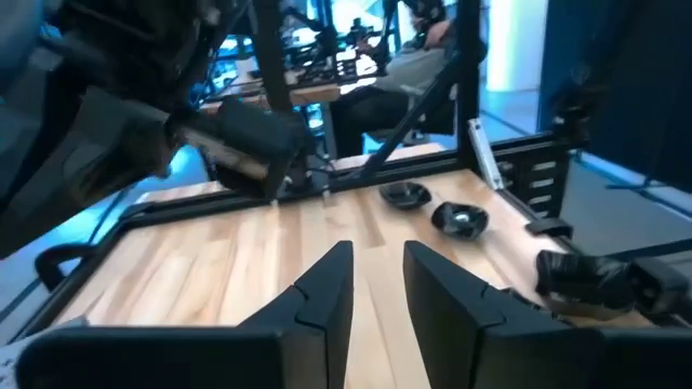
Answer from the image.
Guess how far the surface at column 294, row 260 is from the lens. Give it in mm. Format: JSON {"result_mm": 541}
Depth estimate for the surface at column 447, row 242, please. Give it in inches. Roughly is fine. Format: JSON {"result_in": 21}
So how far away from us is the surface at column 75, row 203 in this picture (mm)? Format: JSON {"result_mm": 154}
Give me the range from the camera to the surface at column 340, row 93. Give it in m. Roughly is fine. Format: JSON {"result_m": 1.88}
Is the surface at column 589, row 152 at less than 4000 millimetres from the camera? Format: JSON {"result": true}
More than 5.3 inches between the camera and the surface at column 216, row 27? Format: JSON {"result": true}
